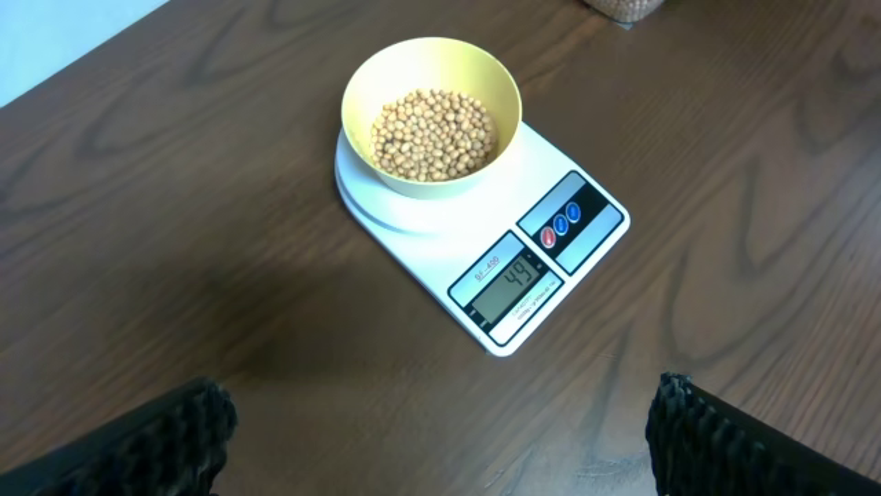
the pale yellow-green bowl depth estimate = 13 in
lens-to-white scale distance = 13 in
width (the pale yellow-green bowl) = 5 in
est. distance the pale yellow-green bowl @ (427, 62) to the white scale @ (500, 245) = 6 in
